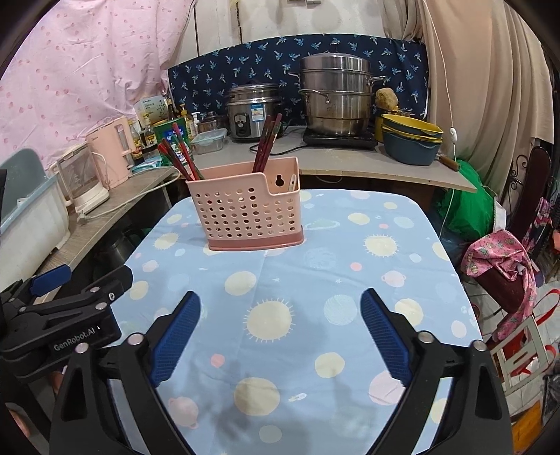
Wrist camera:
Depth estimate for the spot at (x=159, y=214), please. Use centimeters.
76.0
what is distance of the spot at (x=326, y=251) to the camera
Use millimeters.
372
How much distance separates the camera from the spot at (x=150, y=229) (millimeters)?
783
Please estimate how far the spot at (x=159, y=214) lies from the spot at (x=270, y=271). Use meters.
0.639
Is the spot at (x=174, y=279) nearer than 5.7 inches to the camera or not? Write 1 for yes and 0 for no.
0
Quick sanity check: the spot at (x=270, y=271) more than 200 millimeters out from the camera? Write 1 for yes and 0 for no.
1
